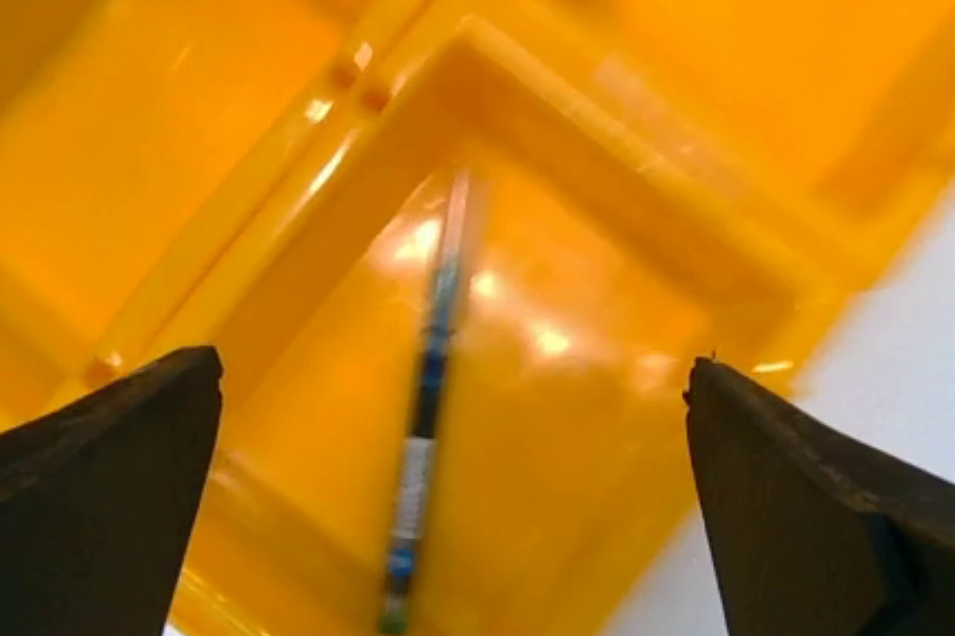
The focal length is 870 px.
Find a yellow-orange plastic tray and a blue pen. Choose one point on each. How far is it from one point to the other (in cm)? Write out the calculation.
Yellow-orange plastic tray: at (140, 80), depth ≈ 29.1 cm
Blue pen: at (446, 291), depth ≈ 28.3 cm
Gap across the image ≈ 12.5 cm
Depth gap = 29.1 - 28.3 = 0.8 cm
Total distance = √(gap across the image² + depth gap²) = √(12.5² + 0.8²) = 12.5 cm
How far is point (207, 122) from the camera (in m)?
0.290
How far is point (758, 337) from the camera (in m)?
0.220
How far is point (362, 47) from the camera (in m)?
0.215
